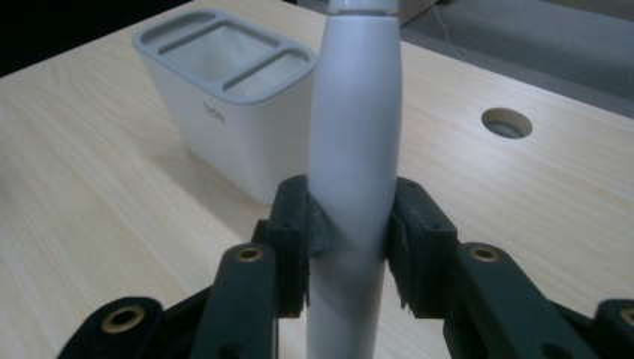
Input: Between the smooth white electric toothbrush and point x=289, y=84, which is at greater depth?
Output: point x=289, y=84
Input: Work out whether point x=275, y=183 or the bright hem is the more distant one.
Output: Not in this picture
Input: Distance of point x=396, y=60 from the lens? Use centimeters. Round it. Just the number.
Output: 8
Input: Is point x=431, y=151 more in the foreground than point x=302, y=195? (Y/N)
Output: N
